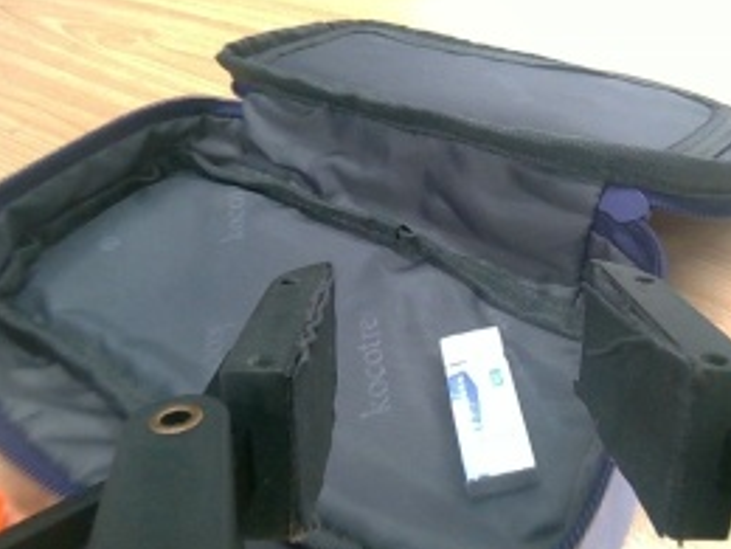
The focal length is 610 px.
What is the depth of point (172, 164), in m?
0.25
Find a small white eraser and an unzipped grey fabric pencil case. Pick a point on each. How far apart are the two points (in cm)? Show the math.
Small white eraser: at (487, 412), depth ≈ 15.5 cm
Unzipped grey fabric pencil case: at (167, 288), depth ≈ 20.8 cm
Gap across the image ≈ 10.7 cm
Depth gap = 20.8 − 15.5 = 5.3 cm
Straight-line distance = √(gap across the image² + depth gap²) = √(10.7² + 5.3²) = 11.9 cm
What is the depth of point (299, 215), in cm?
22.8
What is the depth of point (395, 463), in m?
0.16
